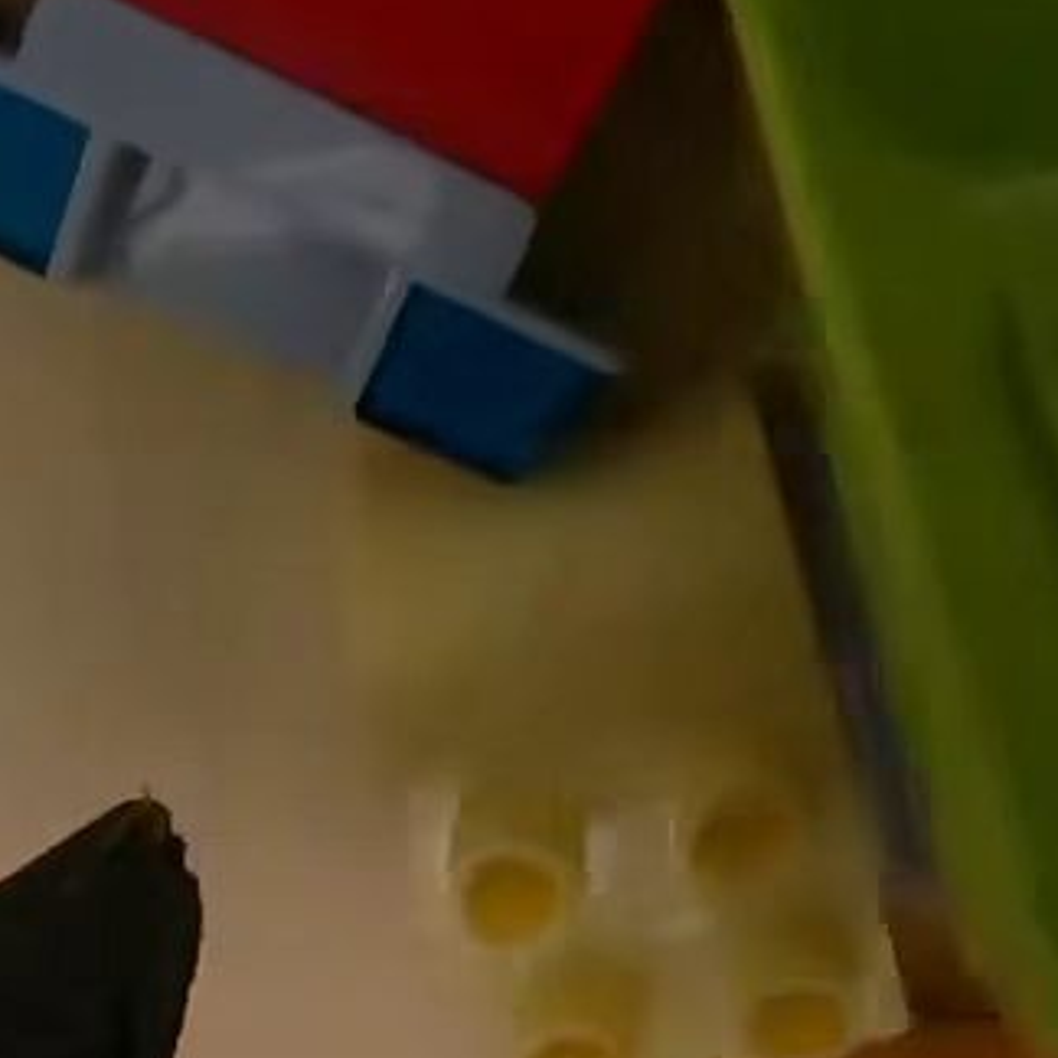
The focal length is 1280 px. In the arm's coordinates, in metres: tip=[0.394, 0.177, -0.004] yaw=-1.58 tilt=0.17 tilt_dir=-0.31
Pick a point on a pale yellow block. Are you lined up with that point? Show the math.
Pale yellow block: pixel (618, 880)
Where the gripper would land: (651, 876)
Error right in the image ≈ -0.003 m
Error up in the image ≈ 0.001 m
Image right, in the arm's axes = (cos(yaw), sin(yaw)) = (cos(-1.58), sin(-1.58)) = (-0.009, -1.000)
Image up, in the arm's axes = (-sin(yaw), cos(yaw)) = (1.000, -0.009)
Move = error right × image right + error up × image up = -0.003 × (-0.009, -1.000) + 0.001 × (1.000, -0.009) = (0.001, 0.003) m
New position = tip + move = (0.394, 0.177) + (0.001, 0.003) = (0.395, 0.180) m
Length of the move = √(0.001² + 0.003²) = 0.003 m
Lined up (within 0.02 m)? 0.003 < 0.02, so yes
